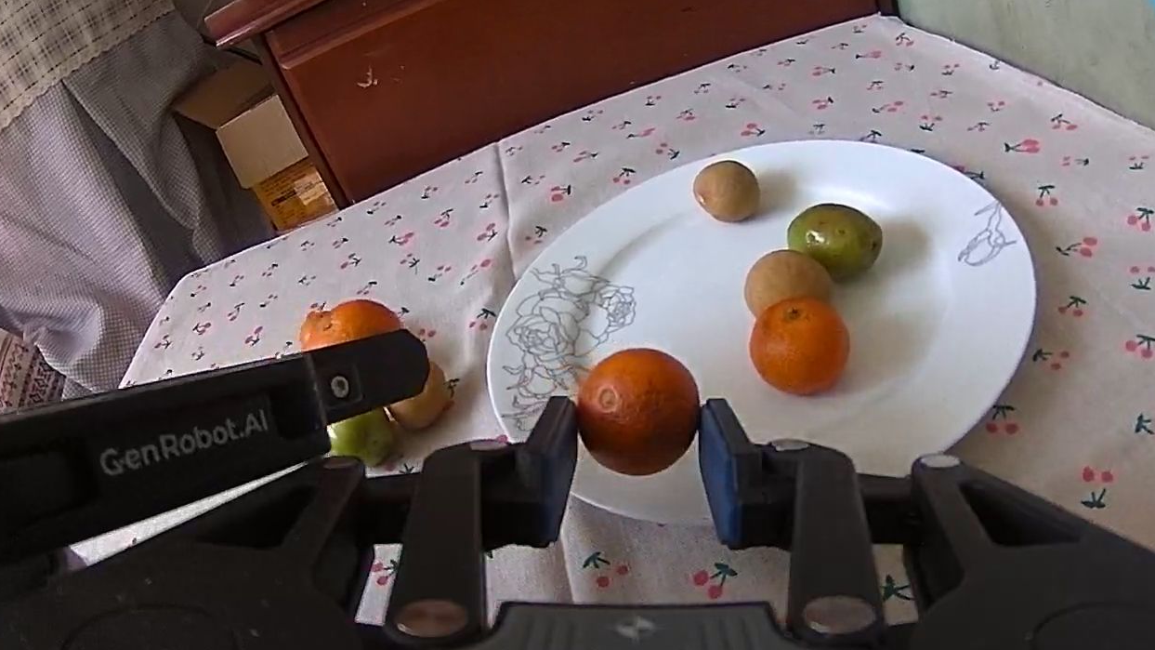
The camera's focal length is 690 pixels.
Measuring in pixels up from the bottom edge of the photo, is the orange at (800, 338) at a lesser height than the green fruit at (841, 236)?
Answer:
yes
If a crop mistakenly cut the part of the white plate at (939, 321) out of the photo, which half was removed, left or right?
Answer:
right
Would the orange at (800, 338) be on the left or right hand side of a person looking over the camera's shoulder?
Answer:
right
